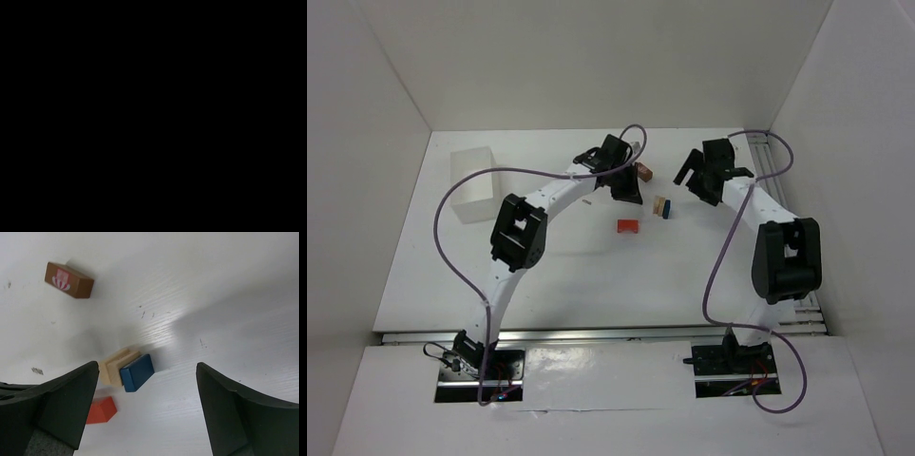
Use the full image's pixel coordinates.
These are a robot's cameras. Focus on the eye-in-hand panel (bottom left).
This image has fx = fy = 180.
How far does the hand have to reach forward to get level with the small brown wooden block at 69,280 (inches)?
Roughly 5.5 inches ahead of the tips.
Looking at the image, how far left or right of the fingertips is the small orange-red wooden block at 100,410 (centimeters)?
7.4 centimeters to the left.
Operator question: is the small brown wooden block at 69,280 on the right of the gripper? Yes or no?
no
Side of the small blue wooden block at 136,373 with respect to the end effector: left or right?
Should be left.
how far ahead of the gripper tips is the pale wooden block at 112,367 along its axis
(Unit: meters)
0.033 meters forward.
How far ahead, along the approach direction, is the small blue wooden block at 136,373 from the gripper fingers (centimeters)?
3.0 centimeters from the fingertips.
